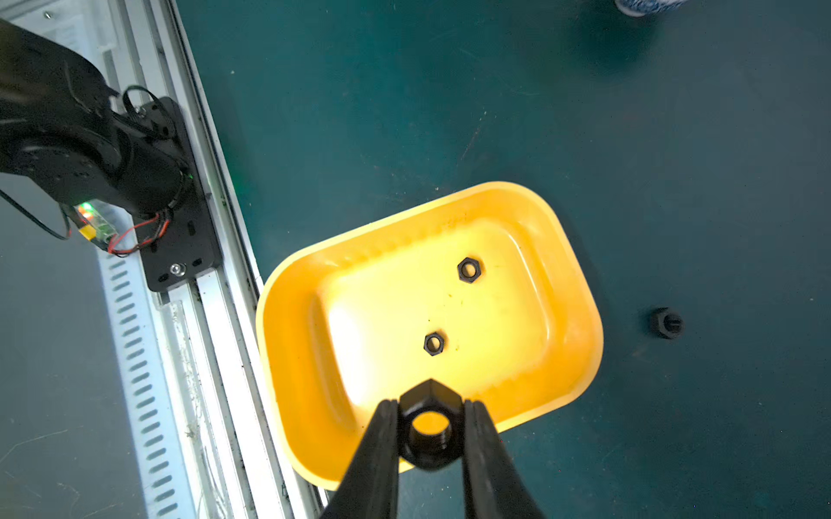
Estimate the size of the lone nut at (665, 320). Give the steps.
Real span ≈ 2.8 cm
Opposite edges: (664, 338), (667, 307)
Apparent span = √((667 - 664)² + (338 - 307)²) = 31 px
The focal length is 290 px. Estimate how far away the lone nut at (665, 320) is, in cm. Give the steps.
Distance from the camera = focal length × real span / apparent span = 290 × 2.8 / 31 = 26.2 cm
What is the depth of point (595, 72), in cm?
34.6
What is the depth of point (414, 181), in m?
0.321
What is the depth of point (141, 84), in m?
0.353
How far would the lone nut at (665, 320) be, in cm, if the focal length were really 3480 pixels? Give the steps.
Distance from the camera = focal length × real span / apparent span = 3480 × 2.8 / 31 = 314.3 cm
